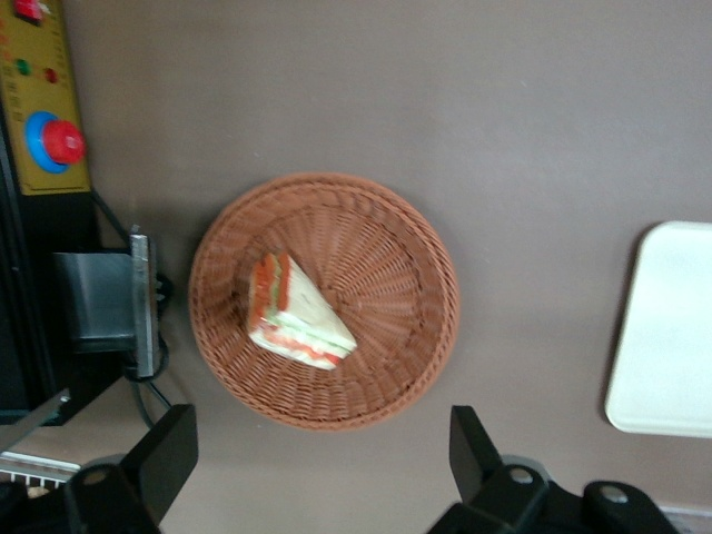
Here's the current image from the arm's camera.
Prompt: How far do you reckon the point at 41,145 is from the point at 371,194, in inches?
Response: approx. 12.2 in

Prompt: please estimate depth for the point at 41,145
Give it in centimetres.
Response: approx. 39.5 cm

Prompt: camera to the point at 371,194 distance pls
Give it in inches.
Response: approx. 17.1 in

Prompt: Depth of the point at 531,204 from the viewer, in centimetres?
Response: approx. 49.2 cm

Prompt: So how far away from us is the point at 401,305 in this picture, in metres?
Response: approx. 0.503 m

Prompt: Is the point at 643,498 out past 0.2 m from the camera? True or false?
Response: false

